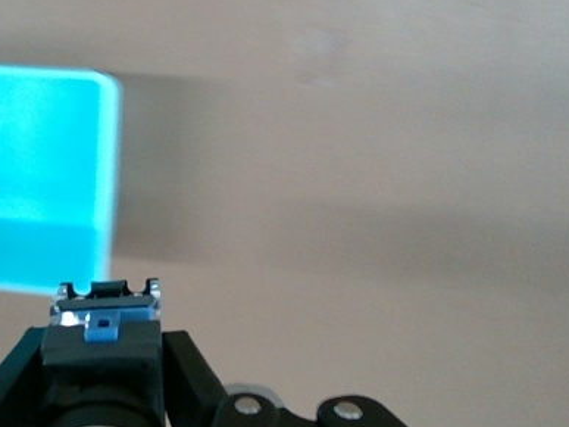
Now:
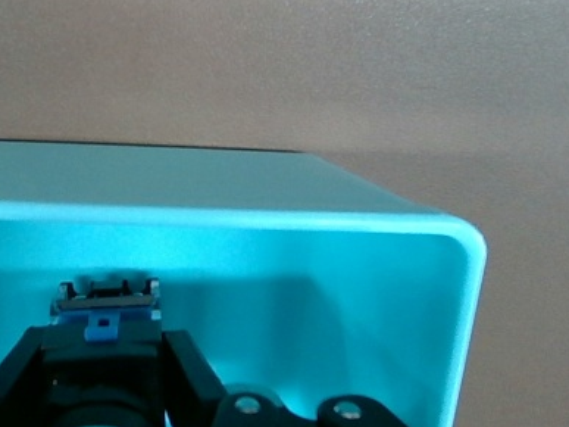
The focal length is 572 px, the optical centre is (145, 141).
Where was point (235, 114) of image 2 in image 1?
[71, 47]
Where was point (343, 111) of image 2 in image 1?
[126, 47]
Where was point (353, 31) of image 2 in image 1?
[129, 5]
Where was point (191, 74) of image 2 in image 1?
[48, 26]
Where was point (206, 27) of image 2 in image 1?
[55, 2]
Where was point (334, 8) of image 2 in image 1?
out of view
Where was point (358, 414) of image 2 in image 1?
on the gripper
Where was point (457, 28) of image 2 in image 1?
[183, 5]
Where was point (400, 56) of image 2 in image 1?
[154, 19]
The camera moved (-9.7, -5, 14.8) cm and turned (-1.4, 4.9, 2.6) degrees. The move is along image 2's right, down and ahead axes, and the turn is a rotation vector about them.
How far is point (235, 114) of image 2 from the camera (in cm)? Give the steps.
In image 1: (71, 47)
Lens distortion: small
With the camera's turn undone = (71, 47) rotated by (1.4, -4.9, -2.6) degrees = (16, 36)
Shift in x = 16 - 235 = -219 px
Pixels from centre = 16 - 145 = -129 px
Depth = (focal length × move right - pixels from centre × move ahead) / shift = (572 × (-9.7) - (-129) × 14.8) / (-219) = (-5548.4 - (-1909.2)) / (-219) = -3639.2 / (-219) = 16.6 cm
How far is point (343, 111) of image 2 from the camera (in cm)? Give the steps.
In image 1: (126, 47)
Lens distortion: small
With the camera's turn undone = (126, 47) rotated by (1.4, -4.9, -2.6) degrees = (72, 34)
Shift in x = 72 - 343 = -271 px
Pixels from centre = 72 - 145 = -73 px
Depth = (focal length × move right - pixels from centre × move ahead) / shift = (572 × (-9.7) - (-73) × 14.8) / (-271) = (-5548.4 - (-1080.4)) / (-271) = -4468 / (-271) = 16.5 cm
